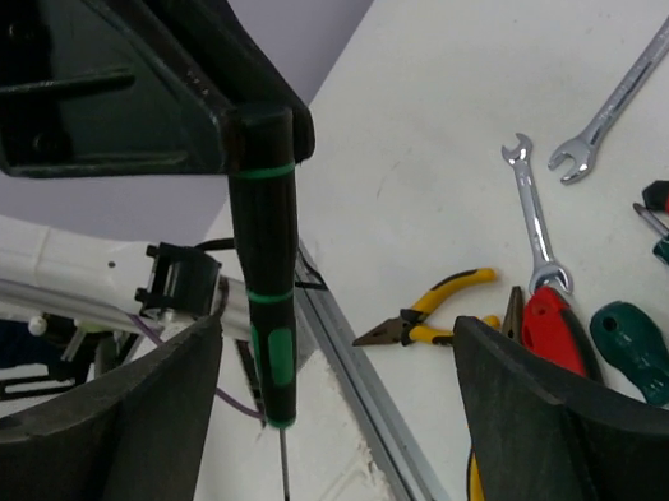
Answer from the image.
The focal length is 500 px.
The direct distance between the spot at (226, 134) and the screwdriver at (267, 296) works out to 5 cm.
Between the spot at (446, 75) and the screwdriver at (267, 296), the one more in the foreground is the screwdriver at (267, 296).
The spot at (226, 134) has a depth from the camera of 11 cm.
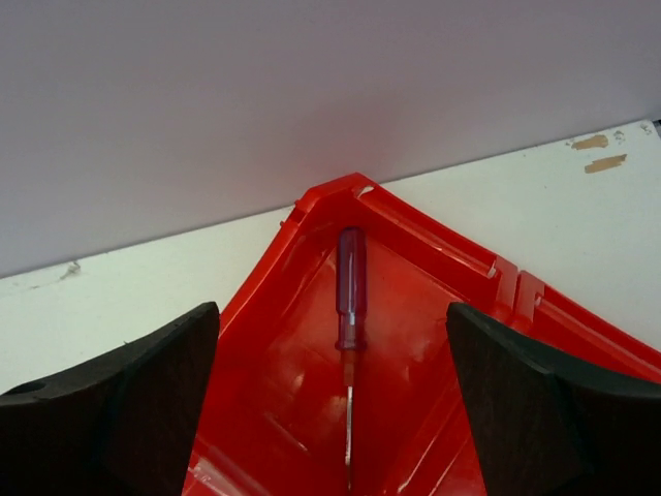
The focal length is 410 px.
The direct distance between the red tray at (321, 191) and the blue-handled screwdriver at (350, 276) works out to 7 cm.
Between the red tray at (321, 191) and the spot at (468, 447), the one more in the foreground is the spot at (468, 447).
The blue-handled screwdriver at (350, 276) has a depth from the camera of 26 cm.
